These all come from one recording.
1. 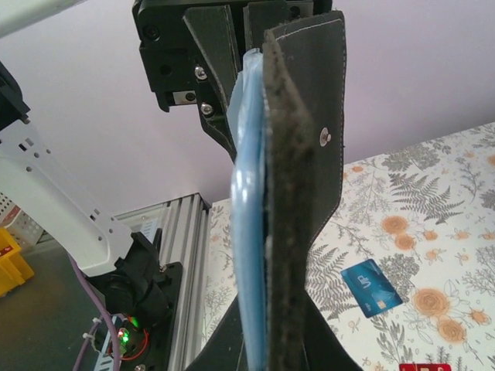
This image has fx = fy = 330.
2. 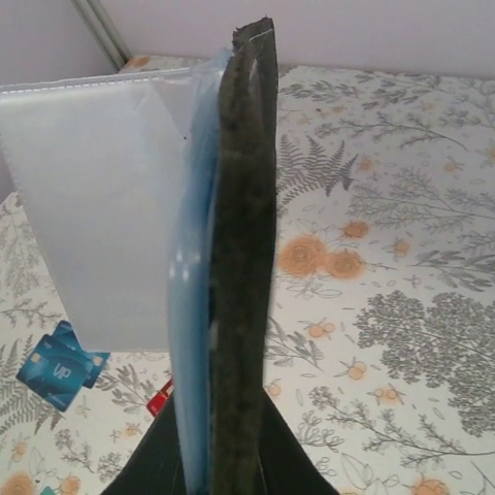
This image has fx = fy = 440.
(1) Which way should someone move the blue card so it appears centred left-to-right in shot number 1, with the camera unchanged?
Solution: Left.
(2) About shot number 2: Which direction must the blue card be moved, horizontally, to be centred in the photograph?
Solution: Right.
